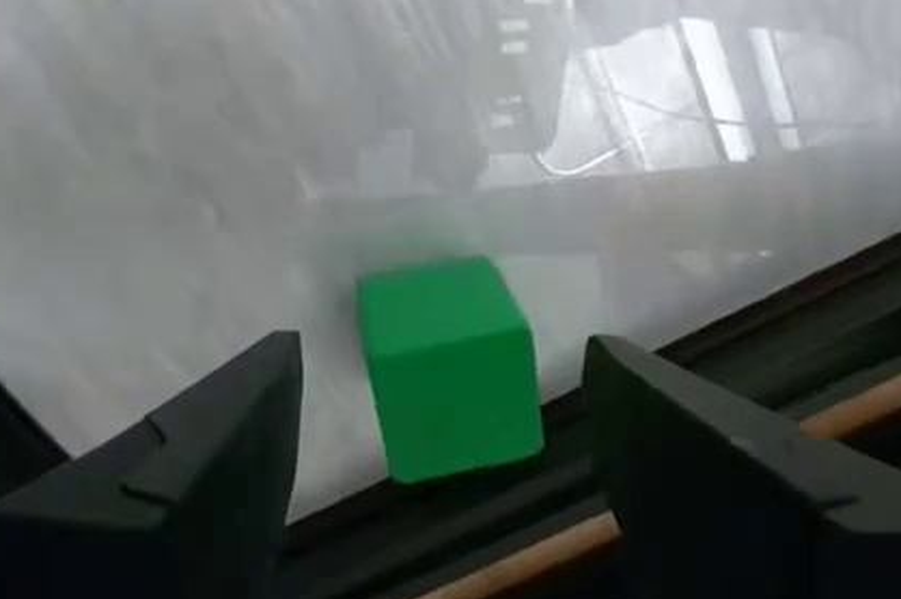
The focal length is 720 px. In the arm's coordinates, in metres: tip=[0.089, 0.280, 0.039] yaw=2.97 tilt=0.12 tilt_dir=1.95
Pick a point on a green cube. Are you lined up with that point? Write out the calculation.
Green cube: at (447, 373)
Spot straight below the gripper: (420, 221)
Error right in the picture: about 0.002 m
Error up in the picture: about -0.013 m
Picture right, in the arm's axes = (cos(yaw), sin(yaw)) = (cos(2.97), sin(2.97)) = (-0.985, 0.171)
Picture up, in the arm's axes = (-sin(yaw), cos(yaw)) = (-0.171, -0.985)
Move = error right * picture right + error up * picture up = 0.002 * (-0.985, 0.171) + (-0.013) * (-0.171, -0.985) = (0.000, 0.013) m
New position = tip + move = (0.089, 0.280) + (0.000, 0.013) = (0.089, 0.293) m
Distance to move = sqrt(0.000^2 + 0.013^2) = 0.013 m
Lined up (within 0.02 m)? 0.013 < 0.02, so yes
